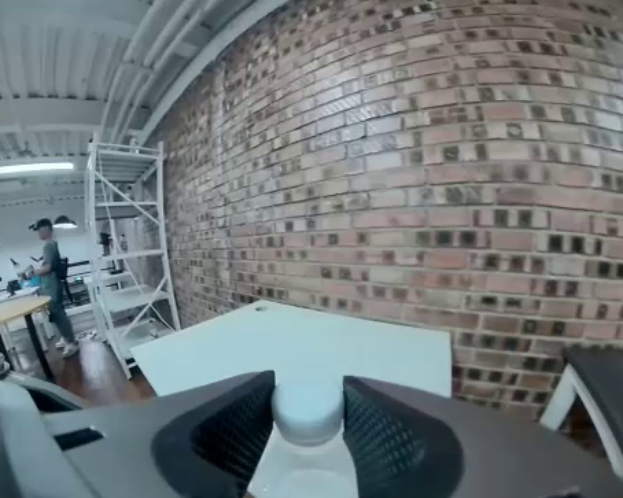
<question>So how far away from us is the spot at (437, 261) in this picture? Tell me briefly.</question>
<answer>I'd say 56.2 centimeters.</answer>
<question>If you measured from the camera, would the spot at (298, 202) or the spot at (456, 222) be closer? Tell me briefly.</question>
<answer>I'd say the spot at (456, 222).</answer>
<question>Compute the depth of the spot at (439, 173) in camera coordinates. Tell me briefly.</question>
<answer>53.8 centimeters.</answer>
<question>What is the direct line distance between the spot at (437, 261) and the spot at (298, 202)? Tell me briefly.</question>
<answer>Around 54.4 centimeters.</answer>
